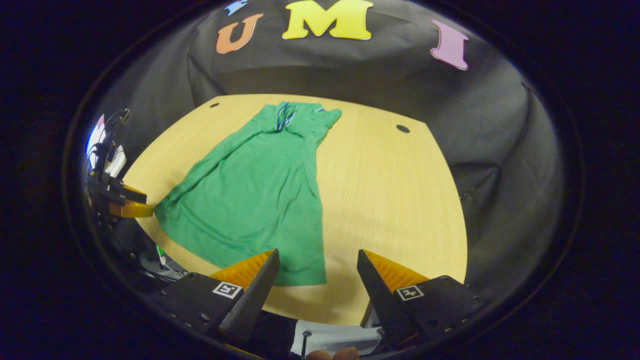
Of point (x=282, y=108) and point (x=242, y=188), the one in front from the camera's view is point (x=242, y=188).
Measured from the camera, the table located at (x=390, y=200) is two hundred eighty-three millimetres away.
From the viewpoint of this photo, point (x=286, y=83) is five hundred forty-seven millimetres away.
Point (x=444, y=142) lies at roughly five hundred eighteen millimetres from the camera.
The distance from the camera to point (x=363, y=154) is three hundred sixty-two millimetres.
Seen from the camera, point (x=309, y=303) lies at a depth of one hundred fifty-nine millimetres.
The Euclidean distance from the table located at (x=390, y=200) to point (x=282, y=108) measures four hundred twelve millimetres.
